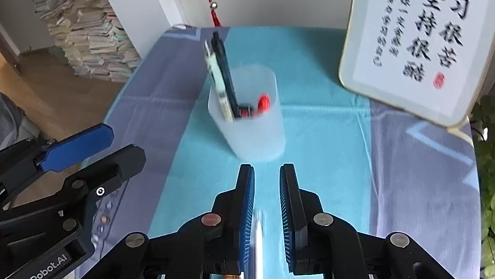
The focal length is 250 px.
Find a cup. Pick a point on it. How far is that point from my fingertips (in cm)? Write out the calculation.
Where the fingertips would meet: at (270, 176), depth ≈ 12.9 cm
Cup: at (257, 138), depth ≈ 25.3 cm
Forward = object depth − fingertip depth = 25.3 − 12.9 = 12.4 cm
Right of the fingertips ≈ -1.2 cm
Down from the fingertips ≈ -0.5 cm
Total distance = √(forward² + right² + down²) = √(12.4² + (-1.2)² + (-0.5)²) = 12.5 cm
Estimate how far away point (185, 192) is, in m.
0.286
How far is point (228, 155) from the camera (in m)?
0.311
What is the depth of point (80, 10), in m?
0.880
